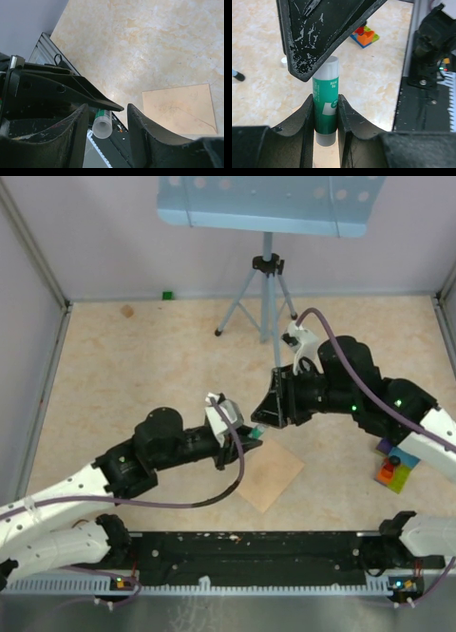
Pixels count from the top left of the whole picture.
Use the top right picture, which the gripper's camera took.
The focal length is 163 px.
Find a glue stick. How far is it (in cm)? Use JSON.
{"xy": [326, 112], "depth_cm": 11.9}
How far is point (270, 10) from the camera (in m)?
0.577
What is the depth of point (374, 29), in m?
0.517
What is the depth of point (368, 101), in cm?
39.6
